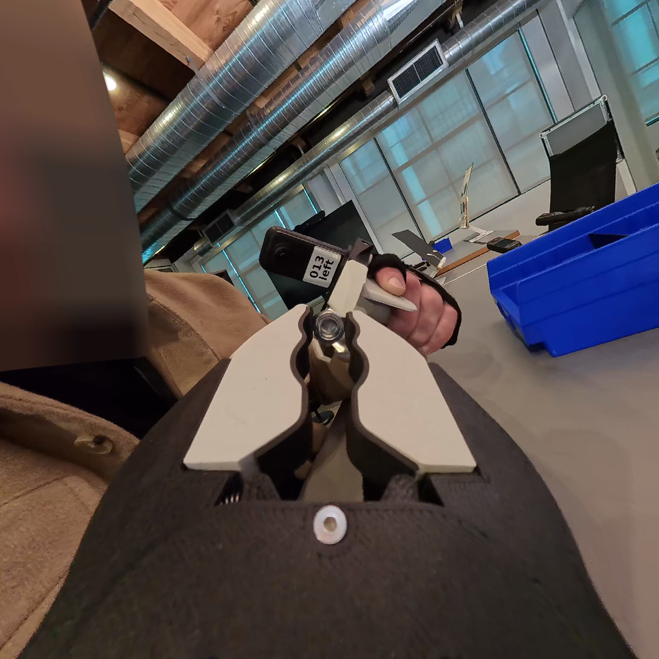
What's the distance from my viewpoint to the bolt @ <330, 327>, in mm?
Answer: Somewhere near 141 millimetres.
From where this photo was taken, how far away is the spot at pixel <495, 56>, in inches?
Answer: That's 153.8 inches.
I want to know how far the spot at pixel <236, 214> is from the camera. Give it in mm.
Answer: Looks like 4802 millimetres.
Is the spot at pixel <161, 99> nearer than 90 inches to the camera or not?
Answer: no
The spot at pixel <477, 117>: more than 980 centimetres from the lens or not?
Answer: no
